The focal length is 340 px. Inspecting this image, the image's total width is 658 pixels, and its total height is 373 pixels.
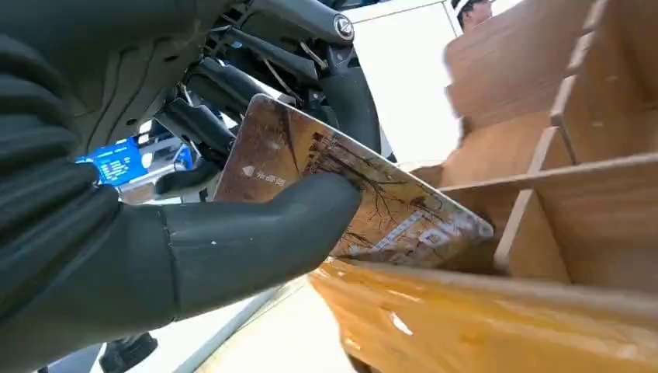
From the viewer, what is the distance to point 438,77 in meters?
0.475

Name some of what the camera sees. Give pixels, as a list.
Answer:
- card (396,206)
